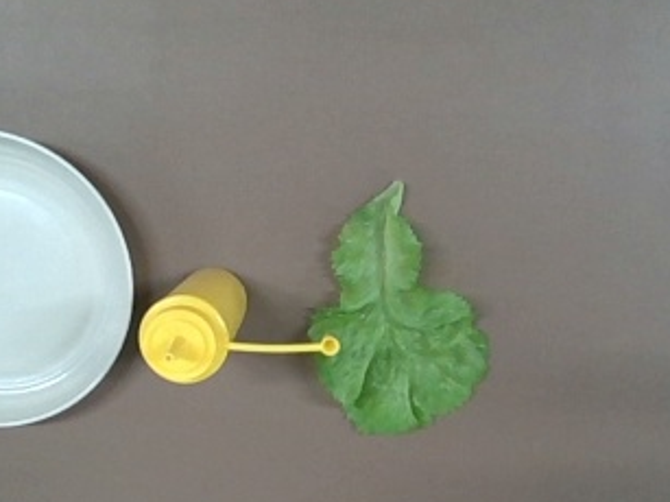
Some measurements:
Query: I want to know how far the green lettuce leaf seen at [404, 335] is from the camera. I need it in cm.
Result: 57.4 cm
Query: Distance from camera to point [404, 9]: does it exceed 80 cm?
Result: No
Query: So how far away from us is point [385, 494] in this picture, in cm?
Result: 60.0 cm
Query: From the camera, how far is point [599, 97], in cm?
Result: 57.4 cm
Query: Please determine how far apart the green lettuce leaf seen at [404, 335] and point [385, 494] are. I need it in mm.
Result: 123 mm
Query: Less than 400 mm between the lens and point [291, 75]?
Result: No
